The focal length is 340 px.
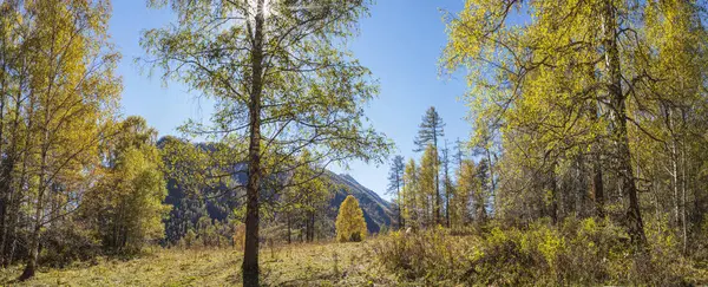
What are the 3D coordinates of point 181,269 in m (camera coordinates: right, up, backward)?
(-5.80, -4.23, -11.55)

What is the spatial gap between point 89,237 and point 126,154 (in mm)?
10047

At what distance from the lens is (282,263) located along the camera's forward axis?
10539 millimetres

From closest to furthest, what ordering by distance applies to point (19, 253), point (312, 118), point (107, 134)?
point (312, 118), point (107, 134), point (19, 253)

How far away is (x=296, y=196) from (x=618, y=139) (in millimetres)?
6556

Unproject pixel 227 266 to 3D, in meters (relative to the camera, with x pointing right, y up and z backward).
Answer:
(-4.22, -4.09, -11.48)

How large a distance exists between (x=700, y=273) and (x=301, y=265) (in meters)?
8.61

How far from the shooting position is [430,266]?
305 inches

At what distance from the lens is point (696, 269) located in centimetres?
615

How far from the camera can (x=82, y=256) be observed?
57.9ft

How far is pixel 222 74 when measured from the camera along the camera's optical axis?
7.53 m

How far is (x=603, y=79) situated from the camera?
6.26 m

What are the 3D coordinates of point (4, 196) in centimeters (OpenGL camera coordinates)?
(-1078, -164, -1062)

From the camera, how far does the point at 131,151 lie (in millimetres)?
22797

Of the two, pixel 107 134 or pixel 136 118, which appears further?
pixel 136 118

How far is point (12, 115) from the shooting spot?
12000 millimetres

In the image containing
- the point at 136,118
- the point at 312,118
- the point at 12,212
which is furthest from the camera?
the point at 136,118

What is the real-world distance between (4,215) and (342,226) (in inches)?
1215

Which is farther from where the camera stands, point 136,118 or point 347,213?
point 347,213

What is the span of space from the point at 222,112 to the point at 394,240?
5.45 metres

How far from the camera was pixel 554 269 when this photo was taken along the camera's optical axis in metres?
5.98

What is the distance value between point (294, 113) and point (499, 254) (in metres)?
5.26
